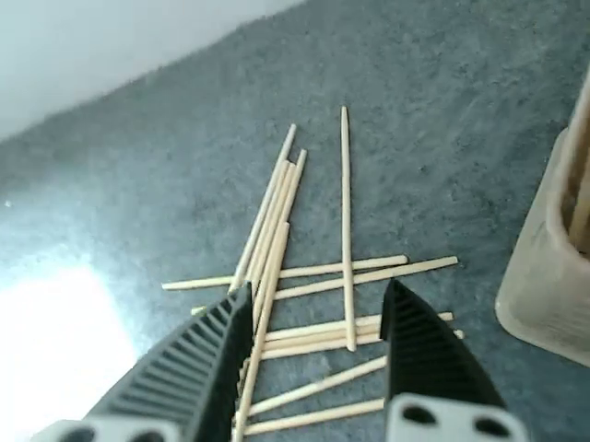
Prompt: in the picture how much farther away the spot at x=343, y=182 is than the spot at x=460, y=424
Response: 23.6 centimeters

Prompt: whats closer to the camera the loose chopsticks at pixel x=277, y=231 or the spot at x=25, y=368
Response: the loose chopsticks at pixel x=277, y=231

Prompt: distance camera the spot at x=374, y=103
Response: 32.7 centimeters

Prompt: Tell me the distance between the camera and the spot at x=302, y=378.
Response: 26.9 centimeters

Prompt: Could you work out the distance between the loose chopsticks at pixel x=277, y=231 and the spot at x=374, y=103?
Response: 12.7 centimeters

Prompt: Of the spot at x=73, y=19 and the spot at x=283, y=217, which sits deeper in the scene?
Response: the spot at x=73, y=19

